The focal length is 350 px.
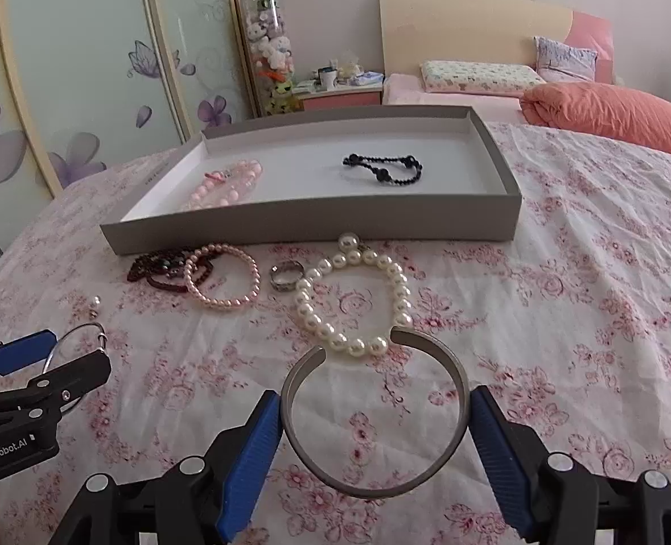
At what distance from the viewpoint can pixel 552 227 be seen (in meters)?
0.213

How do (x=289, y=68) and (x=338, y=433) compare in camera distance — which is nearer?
(x=338, y=433)

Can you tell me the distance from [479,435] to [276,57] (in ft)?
7.248

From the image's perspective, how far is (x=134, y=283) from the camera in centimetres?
24.1

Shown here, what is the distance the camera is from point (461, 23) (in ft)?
5.197

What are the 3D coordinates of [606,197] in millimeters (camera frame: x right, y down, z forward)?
(228, -72, 230)

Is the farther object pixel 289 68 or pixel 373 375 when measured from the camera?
pixel 289 68

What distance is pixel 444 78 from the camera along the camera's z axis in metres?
1.495

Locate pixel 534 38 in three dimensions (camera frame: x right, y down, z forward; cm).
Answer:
(110.9, -144.3, 149.4)

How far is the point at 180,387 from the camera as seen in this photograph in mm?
163

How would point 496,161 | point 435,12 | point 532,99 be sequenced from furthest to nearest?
point 435,12, point 532,99, point 496,161

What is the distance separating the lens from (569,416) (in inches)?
4.59

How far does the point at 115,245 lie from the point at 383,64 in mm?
2134

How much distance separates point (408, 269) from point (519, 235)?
0.083 m

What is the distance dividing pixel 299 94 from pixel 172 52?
31.26 inches

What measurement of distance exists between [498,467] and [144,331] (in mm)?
209

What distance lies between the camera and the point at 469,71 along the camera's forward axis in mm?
1520

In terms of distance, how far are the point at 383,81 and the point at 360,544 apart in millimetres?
2145

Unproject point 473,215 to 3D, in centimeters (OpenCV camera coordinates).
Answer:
(8.2, -3.5, 19.8)

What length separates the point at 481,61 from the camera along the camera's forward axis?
1.705 metres

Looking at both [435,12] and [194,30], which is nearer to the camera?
[194,30]

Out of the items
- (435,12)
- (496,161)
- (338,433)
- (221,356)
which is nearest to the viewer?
(338,433)

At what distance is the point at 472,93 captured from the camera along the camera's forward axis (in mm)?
1498
